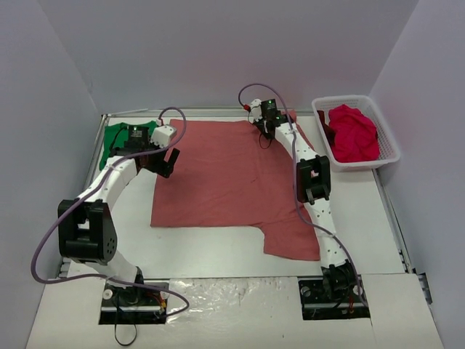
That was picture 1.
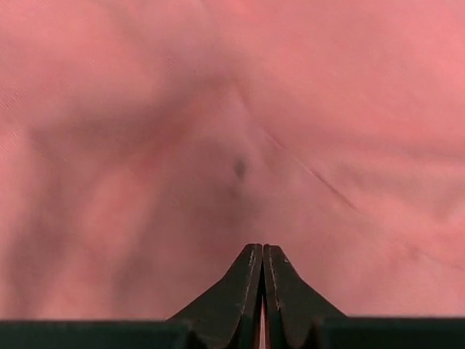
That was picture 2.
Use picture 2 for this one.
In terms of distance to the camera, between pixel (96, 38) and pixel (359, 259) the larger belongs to pixel (359, 259).
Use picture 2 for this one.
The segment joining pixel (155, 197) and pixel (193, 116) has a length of 3cm.
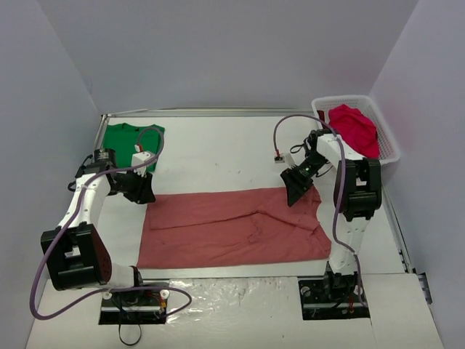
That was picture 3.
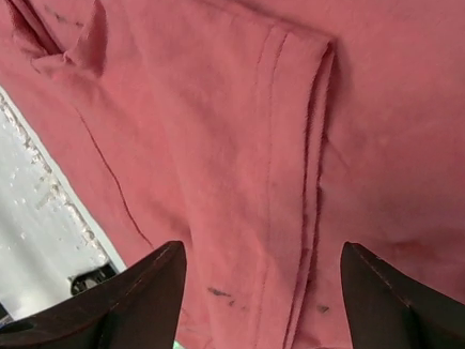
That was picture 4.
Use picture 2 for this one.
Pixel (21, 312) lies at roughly 14cm from the camera.
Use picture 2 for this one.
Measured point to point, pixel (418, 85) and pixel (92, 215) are 14cm apart.
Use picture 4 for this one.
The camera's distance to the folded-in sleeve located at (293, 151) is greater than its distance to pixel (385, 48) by 3cm.
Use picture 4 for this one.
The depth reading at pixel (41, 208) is 40cm.
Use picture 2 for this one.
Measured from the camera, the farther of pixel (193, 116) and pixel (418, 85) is pixel (418, 85).
